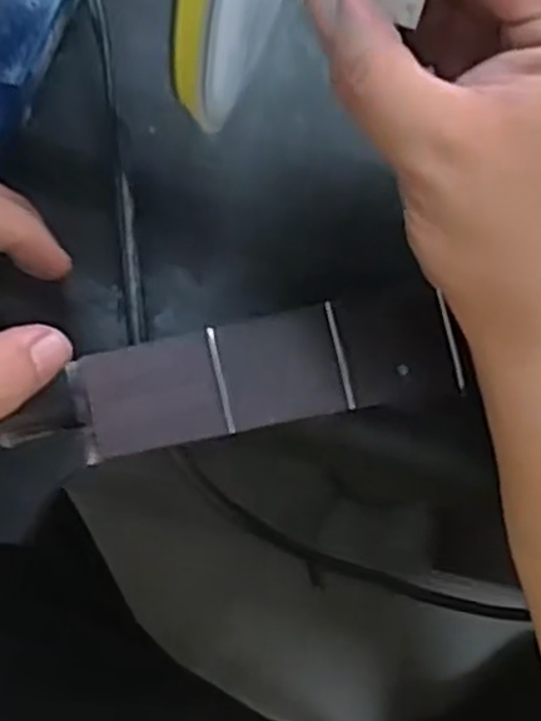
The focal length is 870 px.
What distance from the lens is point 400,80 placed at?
0.856 ft

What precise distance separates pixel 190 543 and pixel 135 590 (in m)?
0.086

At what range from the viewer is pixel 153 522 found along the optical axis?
101.6cm

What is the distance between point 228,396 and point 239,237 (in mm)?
74

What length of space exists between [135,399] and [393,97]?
0.439 feet

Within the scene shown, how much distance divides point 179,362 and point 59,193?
0.093 m

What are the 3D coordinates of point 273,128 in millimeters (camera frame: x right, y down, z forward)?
(2, -92, 368)

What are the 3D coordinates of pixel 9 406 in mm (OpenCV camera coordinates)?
(-86, 16, 289)

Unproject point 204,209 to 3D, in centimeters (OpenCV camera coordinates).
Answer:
(-2.6, -5.9, 36.2)

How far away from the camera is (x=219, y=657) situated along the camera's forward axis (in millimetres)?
1029

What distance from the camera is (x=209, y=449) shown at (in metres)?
0.977

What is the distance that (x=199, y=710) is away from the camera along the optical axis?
0.526 meters

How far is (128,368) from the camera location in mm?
318

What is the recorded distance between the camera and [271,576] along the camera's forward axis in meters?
1.034

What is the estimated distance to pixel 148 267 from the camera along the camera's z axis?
0.348 metres

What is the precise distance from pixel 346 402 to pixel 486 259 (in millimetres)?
81

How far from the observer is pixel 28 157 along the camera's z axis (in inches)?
14.26

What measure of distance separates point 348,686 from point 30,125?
83.5cm
